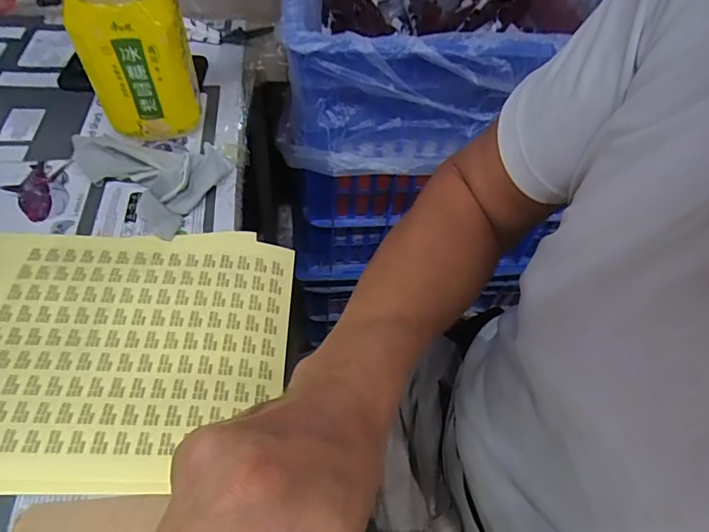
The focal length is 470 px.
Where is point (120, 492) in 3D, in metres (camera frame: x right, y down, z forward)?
(-0.154, 0.149, 0.310)

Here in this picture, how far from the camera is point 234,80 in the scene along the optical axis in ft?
1.990

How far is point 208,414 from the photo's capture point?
343 mm

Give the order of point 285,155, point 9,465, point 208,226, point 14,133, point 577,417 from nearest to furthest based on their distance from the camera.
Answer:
point 577,417
point 9,465
point 208,226
point 14,133
point 285,155

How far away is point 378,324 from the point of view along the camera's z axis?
27.2 centimetres

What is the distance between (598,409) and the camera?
23.0cm

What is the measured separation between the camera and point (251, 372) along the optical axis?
1.208ft

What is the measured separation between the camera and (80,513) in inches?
11.89

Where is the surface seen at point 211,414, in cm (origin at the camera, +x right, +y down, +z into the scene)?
(-10.3, 10.7, 34.3)

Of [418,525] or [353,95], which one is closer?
[418,525]

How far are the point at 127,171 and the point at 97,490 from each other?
298 mm

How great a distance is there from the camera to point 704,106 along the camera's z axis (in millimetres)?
192

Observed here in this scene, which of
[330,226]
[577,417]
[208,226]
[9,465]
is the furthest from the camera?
[330,226]

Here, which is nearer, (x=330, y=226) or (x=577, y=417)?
(x=577, y=417)

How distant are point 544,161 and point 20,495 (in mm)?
391

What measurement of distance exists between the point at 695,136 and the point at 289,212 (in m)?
1.333

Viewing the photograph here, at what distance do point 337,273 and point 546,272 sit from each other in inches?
22.40

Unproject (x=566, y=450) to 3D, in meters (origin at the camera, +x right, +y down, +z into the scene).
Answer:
(0.115, 0.100, 0.256)

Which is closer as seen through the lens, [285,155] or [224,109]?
[224,109]

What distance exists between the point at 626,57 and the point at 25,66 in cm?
67.2

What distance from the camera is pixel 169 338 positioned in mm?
375

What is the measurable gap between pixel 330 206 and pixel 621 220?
0.515m

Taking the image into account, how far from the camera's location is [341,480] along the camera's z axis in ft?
0.627
